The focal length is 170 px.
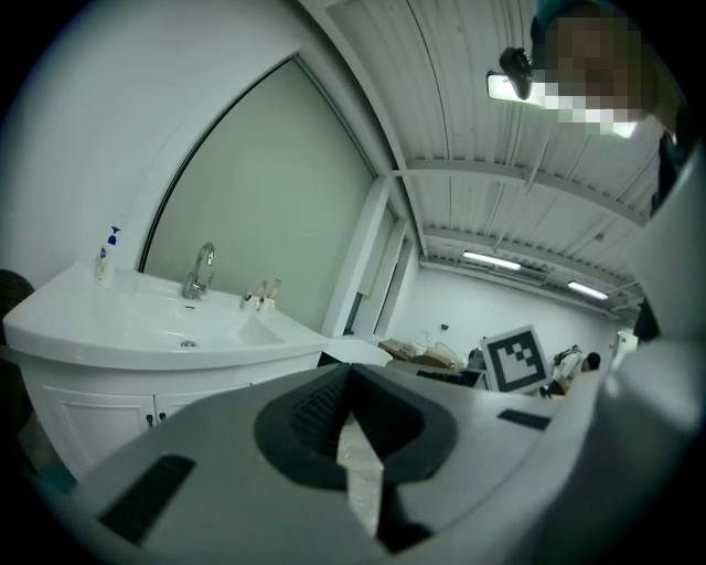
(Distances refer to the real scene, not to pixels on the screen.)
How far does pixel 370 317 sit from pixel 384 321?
2.604ft

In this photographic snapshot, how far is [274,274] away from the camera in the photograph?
1.123m

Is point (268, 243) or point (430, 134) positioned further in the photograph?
point (430, 134)

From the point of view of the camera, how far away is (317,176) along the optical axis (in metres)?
1.209

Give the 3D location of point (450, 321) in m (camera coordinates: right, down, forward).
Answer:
(2.527, 1.037, 3.888)

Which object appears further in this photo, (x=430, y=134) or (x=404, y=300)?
(x=404, y=300)

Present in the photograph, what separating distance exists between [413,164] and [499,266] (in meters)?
3.259

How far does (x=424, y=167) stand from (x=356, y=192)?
913mm

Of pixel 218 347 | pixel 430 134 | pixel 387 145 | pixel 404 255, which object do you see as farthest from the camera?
pixel 404 255

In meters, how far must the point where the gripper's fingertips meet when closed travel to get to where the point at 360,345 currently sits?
1.671

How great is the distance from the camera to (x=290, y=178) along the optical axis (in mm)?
1023

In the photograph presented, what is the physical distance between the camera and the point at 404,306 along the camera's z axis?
12.997 feet

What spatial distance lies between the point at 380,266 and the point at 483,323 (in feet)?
10.838

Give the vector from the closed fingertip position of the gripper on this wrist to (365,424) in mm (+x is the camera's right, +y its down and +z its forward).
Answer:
(0, 34, -27)

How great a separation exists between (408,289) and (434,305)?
0.886 m

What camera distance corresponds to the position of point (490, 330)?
3454 mm

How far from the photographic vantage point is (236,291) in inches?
35.89

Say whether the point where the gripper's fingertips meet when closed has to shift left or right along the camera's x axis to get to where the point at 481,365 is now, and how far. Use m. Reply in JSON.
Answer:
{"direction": "right", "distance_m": 0.127}

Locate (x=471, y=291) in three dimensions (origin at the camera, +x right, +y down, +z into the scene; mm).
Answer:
(3118, 269, 3835)

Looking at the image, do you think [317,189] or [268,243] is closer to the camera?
[268,243]

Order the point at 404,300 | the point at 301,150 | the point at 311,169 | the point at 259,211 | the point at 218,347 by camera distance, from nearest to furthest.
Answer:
1. the point at 218,347
2. the point at 259,211
3. the point at 301,150
4. the point at 311,169
5. the point at 404,300

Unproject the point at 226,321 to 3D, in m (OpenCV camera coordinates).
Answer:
(-0.588, 0.187, 0.658)

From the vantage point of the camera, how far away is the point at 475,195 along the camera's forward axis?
6.341 feet

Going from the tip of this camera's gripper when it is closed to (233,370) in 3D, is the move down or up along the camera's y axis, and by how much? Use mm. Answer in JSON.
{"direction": "down", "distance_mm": 196}

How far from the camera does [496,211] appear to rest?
198.1cm

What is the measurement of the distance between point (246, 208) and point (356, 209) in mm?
1217

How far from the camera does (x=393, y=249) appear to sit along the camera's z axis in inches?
105.50
